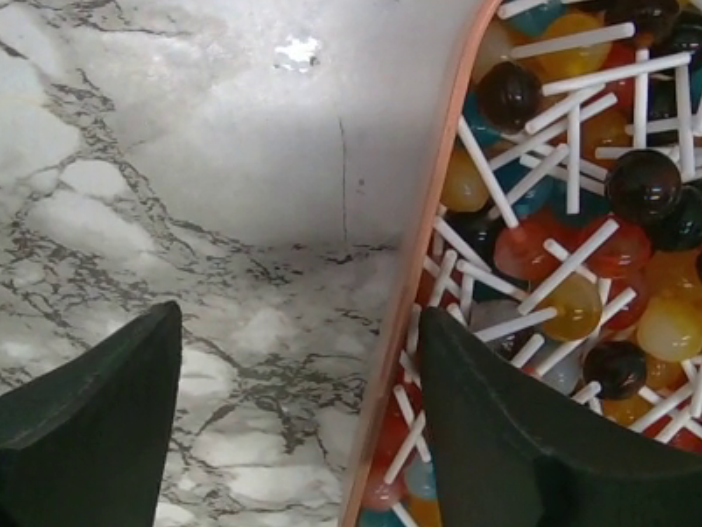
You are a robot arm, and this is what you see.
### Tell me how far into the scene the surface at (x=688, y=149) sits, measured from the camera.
approximately 142 mm

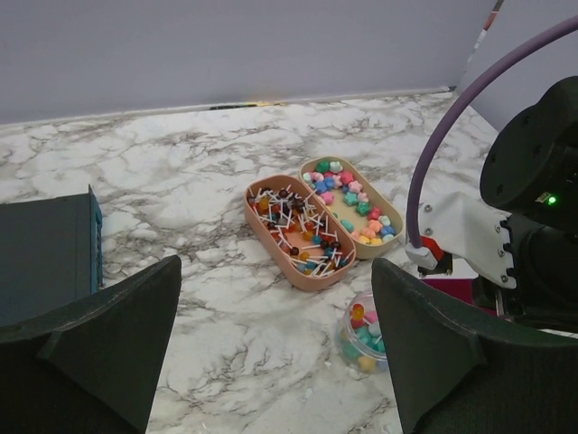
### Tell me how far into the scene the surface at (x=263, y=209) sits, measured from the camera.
approximately 532 mm

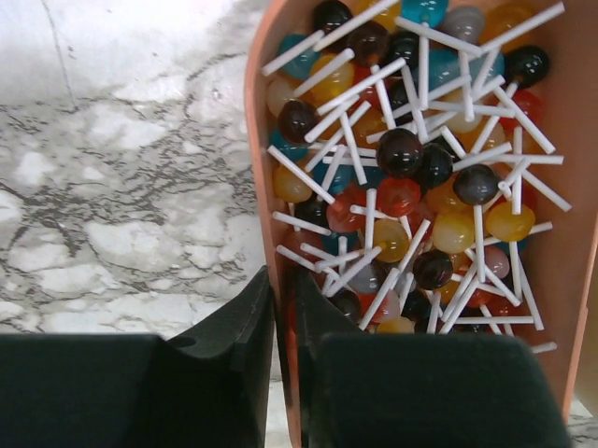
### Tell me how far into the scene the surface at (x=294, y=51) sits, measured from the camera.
approximately 113 mm

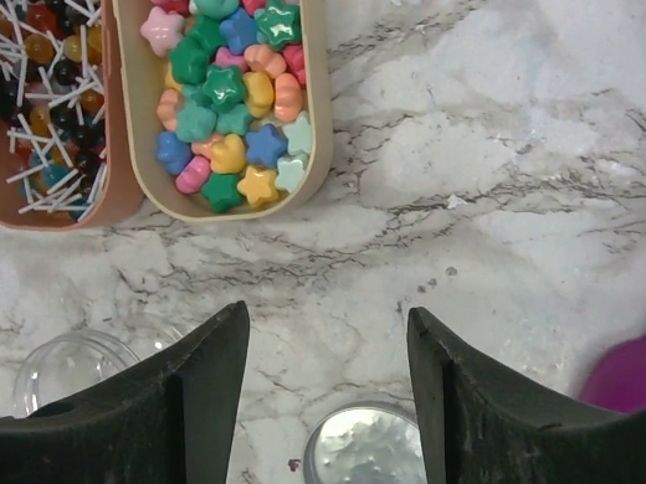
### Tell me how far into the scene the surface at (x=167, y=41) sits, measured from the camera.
approximately 262 mm

